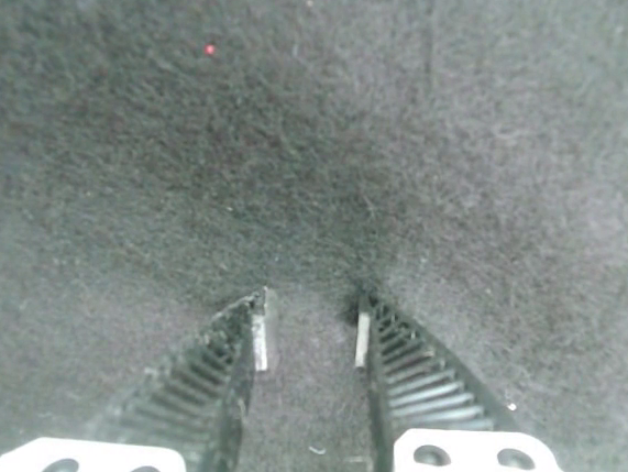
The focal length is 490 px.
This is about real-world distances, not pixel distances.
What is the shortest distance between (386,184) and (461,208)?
0.071ft

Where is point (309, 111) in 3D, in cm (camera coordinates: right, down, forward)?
(-0.1, -3.2, 12.6)

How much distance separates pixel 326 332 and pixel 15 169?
9.3 centimetres

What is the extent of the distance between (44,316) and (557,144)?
14.8cm

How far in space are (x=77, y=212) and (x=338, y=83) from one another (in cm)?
7.7

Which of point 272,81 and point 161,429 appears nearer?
point 161,429

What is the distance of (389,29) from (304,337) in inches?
3.39

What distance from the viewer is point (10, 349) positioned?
0.145m

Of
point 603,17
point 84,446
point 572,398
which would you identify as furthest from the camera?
point 572,398

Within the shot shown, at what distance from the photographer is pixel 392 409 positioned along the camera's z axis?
91 mm

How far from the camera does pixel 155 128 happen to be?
0.128 metres

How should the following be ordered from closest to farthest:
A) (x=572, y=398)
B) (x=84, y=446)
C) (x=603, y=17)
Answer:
(x=84, y=446) < (x=603, y=17) < (x=572, y=398)

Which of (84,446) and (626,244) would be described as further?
(626,244)

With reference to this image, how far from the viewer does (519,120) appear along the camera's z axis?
4.99 inches

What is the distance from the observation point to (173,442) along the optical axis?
8.4cm

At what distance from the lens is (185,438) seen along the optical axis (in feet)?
0.277

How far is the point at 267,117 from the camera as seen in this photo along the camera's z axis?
12.6 centimetres

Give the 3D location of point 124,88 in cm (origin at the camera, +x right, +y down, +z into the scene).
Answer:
(-4.7, -3.7, 12.3)

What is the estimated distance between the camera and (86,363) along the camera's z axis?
14.8 centimetres

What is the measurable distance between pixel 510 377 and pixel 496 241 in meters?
0.045

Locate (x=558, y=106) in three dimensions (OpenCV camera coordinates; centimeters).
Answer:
(6.1, -3.3, 12.4)

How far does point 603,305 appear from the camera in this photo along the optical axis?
14.4 centimetres

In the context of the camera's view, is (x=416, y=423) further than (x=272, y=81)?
No
